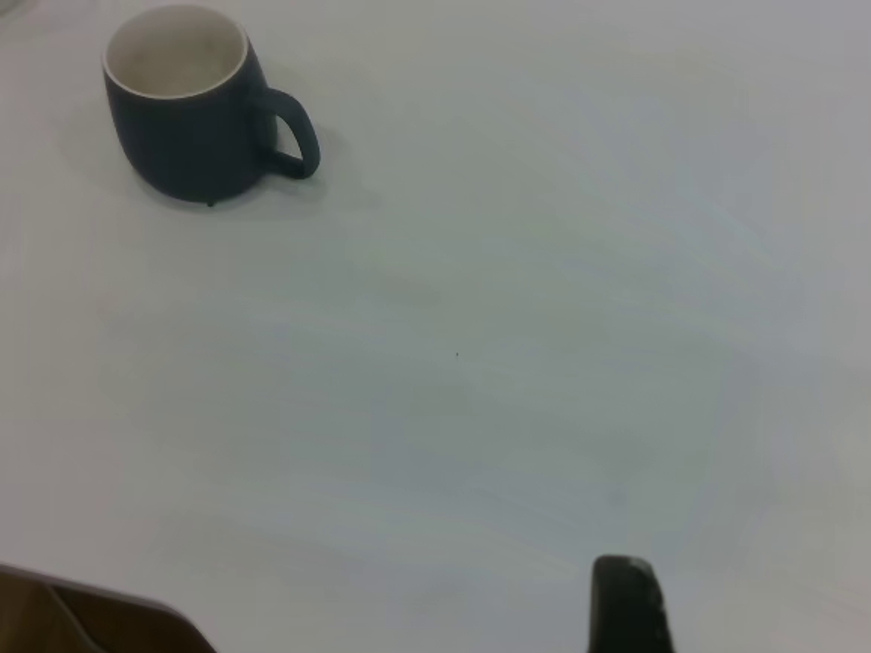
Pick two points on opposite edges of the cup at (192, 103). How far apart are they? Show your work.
Actual size ≈ 9.1 cm
Opposite edges: (114, 125), (265, 83)
Size in the image = √((265 − 114)² + (125 − 83)²) = 157 px
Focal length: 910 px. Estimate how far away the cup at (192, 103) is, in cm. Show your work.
Distance = focal length × actual size ÷ size in the image = 910 × 9.1 ÷ 157 = 52.7 cm
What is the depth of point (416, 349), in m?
0.53
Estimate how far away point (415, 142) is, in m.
0.61
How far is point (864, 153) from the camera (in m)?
0.61
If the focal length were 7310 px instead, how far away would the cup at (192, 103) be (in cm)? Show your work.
Distance = focal length × actual size ÷ size in the image = 7310 × 9.1 ÷ 157 = 423.7 cm
